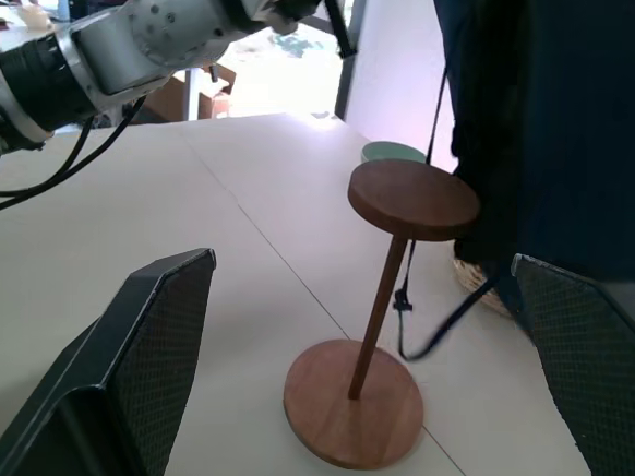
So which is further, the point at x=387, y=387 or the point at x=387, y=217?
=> the point at x=387, y=387
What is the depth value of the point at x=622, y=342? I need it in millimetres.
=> approximately 68 mm
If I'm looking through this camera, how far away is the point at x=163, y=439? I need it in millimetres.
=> approximately 70 mm
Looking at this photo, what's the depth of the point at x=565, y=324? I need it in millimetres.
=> approximately 84 mm
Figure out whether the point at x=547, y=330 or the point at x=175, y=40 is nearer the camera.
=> the point at x=547, y=330
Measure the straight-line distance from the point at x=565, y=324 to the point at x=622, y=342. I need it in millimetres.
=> approximately 16 mm
